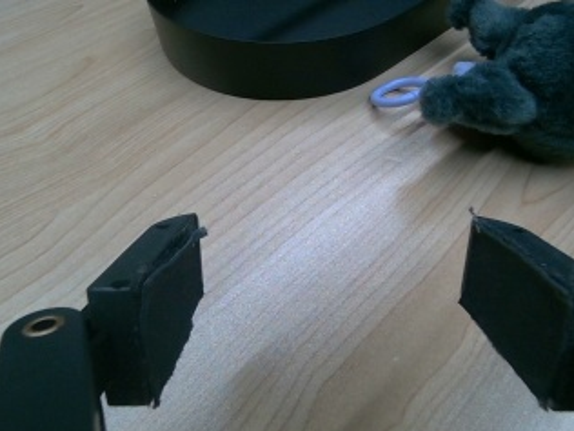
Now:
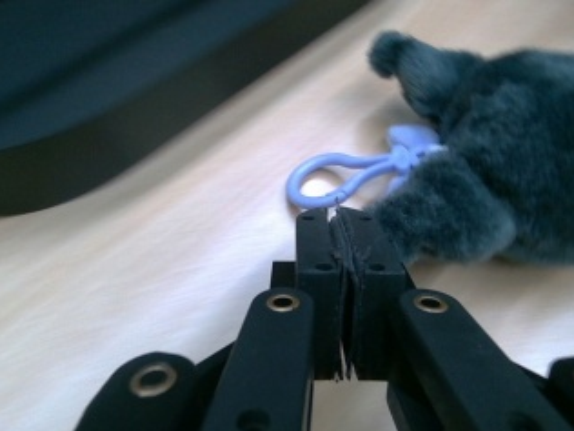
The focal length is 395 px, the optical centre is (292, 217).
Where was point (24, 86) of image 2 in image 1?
[286, 20]
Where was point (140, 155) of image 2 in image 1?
[391, 61]
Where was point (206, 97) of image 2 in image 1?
[434, 25]
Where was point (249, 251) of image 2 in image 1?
hidden
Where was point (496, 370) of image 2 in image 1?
on the gripper
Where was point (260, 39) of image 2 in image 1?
out of view
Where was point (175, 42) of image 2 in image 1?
out of view
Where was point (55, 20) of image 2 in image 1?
out of view
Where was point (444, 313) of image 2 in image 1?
on the gripper
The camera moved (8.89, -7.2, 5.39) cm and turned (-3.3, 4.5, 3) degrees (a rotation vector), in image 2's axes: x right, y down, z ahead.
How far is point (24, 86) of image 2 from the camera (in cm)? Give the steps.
In image 1: (286, 20)
Lens distortion: small
Without the rotation = (286, 20) rotated by (3.3, -4.5, -3) degrees = (243, -9)
Disparity in x = 243 - 24 = 219 px
Pixels from centre = 243 - 292 = -49 px
Depth = (focal length * move right - pixels from centre * move ahead) / disparity = (395 * 8.89 - (-49) * 5.39) / 219 = (3511.55 - (-264.11)) / 219 = 3775.66 / 219 = 17.2 cm
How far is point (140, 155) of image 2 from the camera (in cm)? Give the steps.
In image 1: (391, 61)
Lens distortion: small
Without the rotation = (391, 61) rotated by (3.3, -4.5, -3) degrees = (352, 33)
Disparity in x = 352 - 140 = 212 px
Pixels from centre = 352 - 292 = 60 px
Depth = (focal length * move right - pixels from centre * move ahead) / disparity = (395 * 8.89 - 60 * 5.39) / 212 = (3511.55 - 323.4) / 212 = 3188.15 / 212 = 15.0 cm
